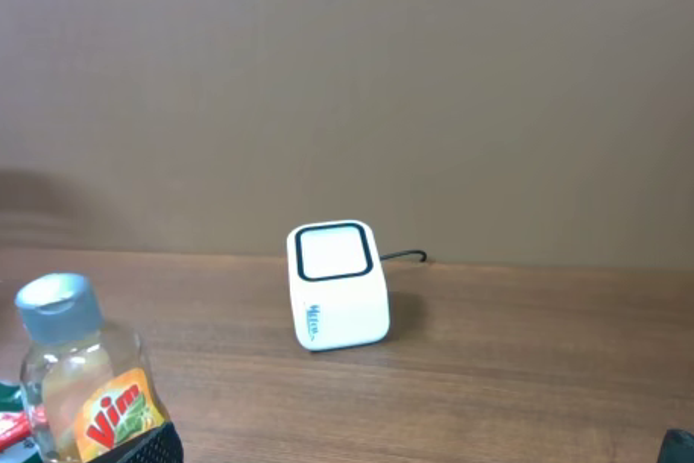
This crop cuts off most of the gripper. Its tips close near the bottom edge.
Operator: Tell me how far the end effector's fingertips are from the white scanner. Report lengths in centimetres. A rough figure will do.
Robot: About 38 cm
